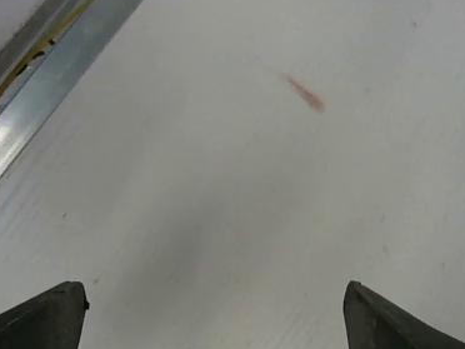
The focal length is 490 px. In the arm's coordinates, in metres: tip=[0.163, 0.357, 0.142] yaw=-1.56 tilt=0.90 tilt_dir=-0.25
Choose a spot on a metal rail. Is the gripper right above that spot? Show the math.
Metal rail: pixel (8, 108)
Spot straight below the gripper: (151, 263)
Error right in the image ≈ -0.073 m
Error up in the image ≈ 0.081 m
Image right, in the arm's axes = (cos(yaw), sin(yaw)) = (cos(-1.56), sin(-1.56)) = (0.011, -1.000)
Image up, in the arm's axes = (-sin(yaw), cos(yaw)) = (1.000, 0.011)
Move = error right × image right + error up × image up = -0.073 × (0.011, -1.000) + 0.081 × (1.000, 0.011) = (0.080, 0.074) m
Target = tip + move = (0.163, 0.357) + (0.080, 0.074) = (0.243, 0.431) m
Distance to move = √(0.080² + 0.074²) = 0.109 m
Lined up (within 0.02 m)? 0.109 ≥ 0.02, so no
